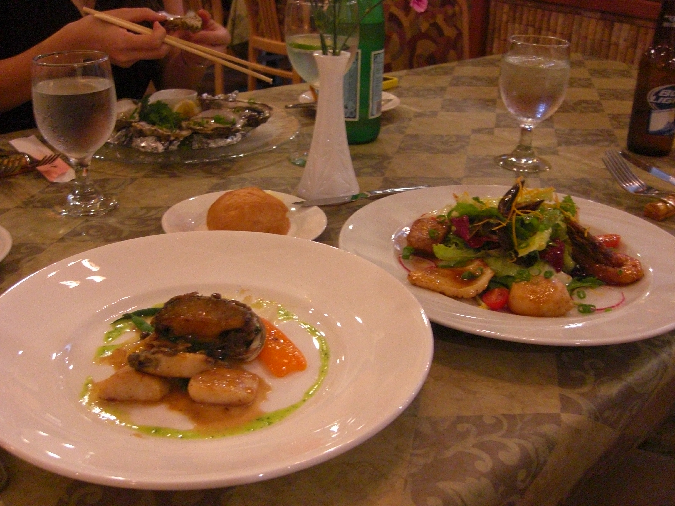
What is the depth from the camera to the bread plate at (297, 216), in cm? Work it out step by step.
Edges: (166, 211), (327, 220)
True span parallel to the image plane ≈ 15.5 cm
Apparent span = √((327 - 166)² + (220 - 211)²) = 161 px
Focal length ≈ 740 px
Depth = focal length × true span / apparent span = 740 × 15.5 / 161 = 71.2 cm
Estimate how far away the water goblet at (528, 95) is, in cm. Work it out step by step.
Edges: (537, 34), (521, 172)
True span parallel to the image plane ≈ 16.5 cm
Apparent span = √((537 - 521)² + (172 - 34)²) = 139 px
Depth = focal length × true span / apparent span = 740 × 16.5 / 139 = 87.8 cm
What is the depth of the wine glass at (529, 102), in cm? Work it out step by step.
Edges: (539, 35), (523, 172)
True span parallel to the image plane ≈ 16.5 cm
Apparent span = √((539 - 523)² + (172 - 35)²) = 138 px
Depth = focal length × true span / apparent span = 740 × 16.5 / 138 = 88.5 cm
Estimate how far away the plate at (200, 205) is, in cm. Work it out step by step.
Edges: (166, 210), (327, 219)
True span parallel to the image plane ≈ 15.4 cm
Apparent span = √((327 - 166)² + (219 - 210)²) = 161 px
Depth = focal length × true span / apparent span = 740 × 15.4 / 161 = 70.8 cm
